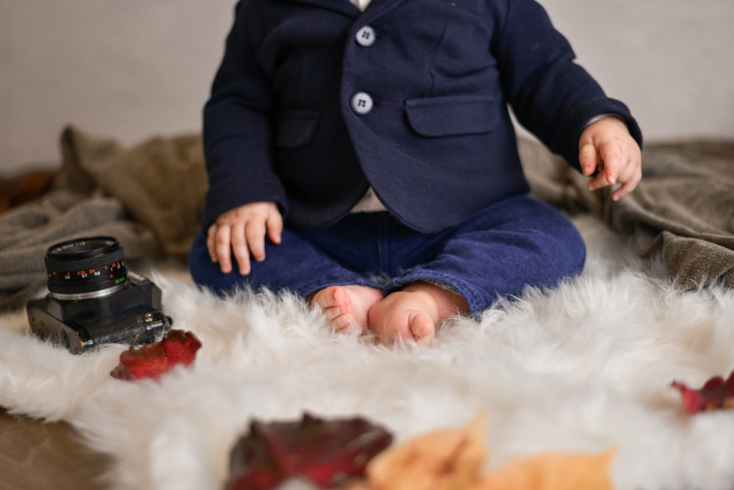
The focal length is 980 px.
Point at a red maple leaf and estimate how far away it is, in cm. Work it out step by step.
Position in the image: (157, 356)
Edge pixels: (110, 374), (199, 341)
Apparent size = sqrt((199 - 110)^2 + (374 - 341)^2) = 95 px
Physical size ≈ 7.1 cm
Depth = focal length * physical size / apparent size = 980 * 7.1 / 95 = 73.2 cm
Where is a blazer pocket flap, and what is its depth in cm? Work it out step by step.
Position in the image: (451, 115)
Edge pixels: (406, 115), (497, 115)
Apparent size = 497 - 406 = 91 px
Physical size ≈ 8.7 cm
Depth = focal length * physical size / apparent size = 980 * 8.7 / 91 = 93.7 cm
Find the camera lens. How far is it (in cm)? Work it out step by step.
Position in the image: (85, 268)
Edge pixels: (48, 274), (124, 261)
Apparent size = sqrt((124 - 48)^2 + (274 - 261)^2) = 77 px
Physical size ≈ 6.3 cm
Depth = focal length * physical size / apparent size = 980 * 6.3 / 77 = 80.2 cm
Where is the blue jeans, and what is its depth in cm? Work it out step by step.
Position in the image: (415, 257)
Edge pixels: (191, 266), (585, 248)
Apparent size = sqrt((585 - 191)^2 + (266 - 248)^2) = 394 px
Physical size ≈ 36.3 cm
Depth = focal length * physical size / apparent size = 980 * 36.3 / 394 = 90.3 cm
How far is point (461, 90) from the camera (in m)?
0.945
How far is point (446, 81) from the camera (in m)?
0.930
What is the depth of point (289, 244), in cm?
92.8
